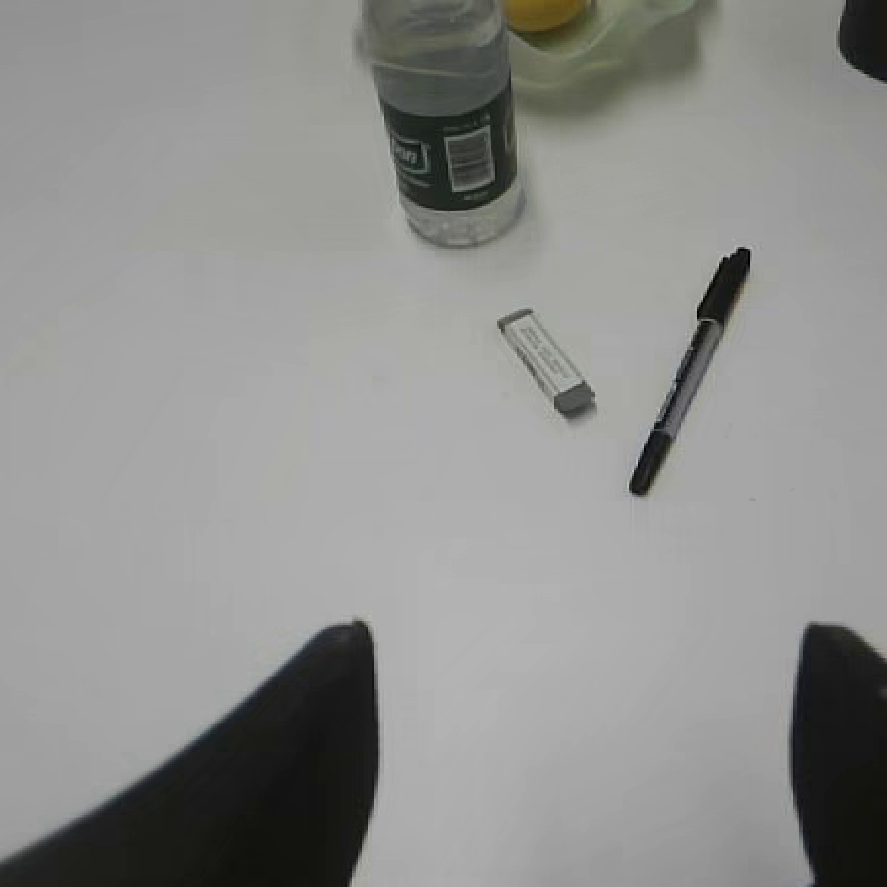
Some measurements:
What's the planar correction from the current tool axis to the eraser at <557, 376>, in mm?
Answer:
6 mm left / 51 mm down
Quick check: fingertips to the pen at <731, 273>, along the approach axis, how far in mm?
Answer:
around 338 mm
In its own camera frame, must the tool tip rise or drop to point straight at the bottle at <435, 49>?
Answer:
up
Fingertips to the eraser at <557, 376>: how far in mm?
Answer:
around 294 mm
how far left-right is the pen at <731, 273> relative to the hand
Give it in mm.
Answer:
74 mm right
